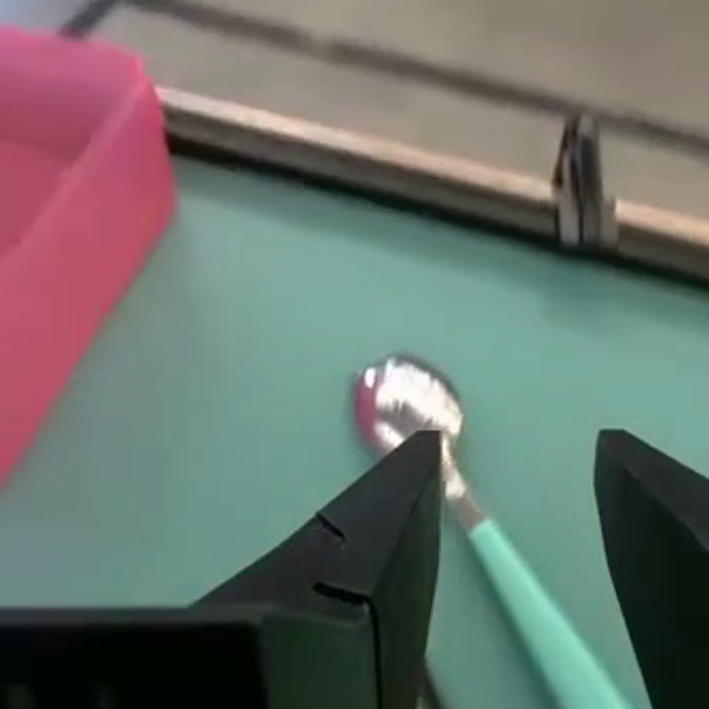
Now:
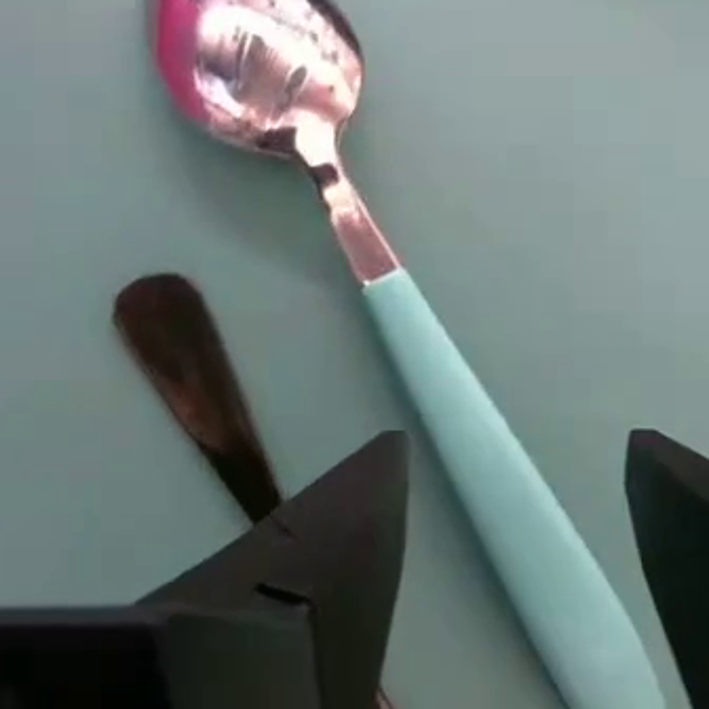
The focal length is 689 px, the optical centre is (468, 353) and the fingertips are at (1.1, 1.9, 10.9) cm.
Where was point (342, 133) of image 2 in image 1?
[454, 445]
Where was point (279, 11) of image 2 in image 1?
[415, 382]
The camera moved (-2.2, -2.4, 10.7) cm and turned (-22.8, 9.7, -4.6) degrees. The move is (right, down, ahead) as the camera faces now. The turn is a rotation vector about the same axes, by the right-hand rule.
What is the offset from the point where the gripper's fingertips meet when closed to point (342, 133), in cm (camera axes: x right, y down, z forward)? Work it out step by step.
Match in image 1: (454, 445)
Lens distortion: small, but the point shifts too little to triangulate reliably
Depth ≈ 15.1 cm
Right of the camera = (x − centre x) × depth / focal length = (342 − 468) × 15.1 / 689 = -2.8 cm
Down from the camera = (y − centre y) × depth / focal length = (133 − 353) × 15.1 / 689 = -4.8 cm
From the fingertips = (right, down, depth) − fingertips = (-2.8, -4.8, 15.1) − (1.1, 1.9, 10.9) = (-3.9, -6.7, 4.2) cm
Between the fingers? no
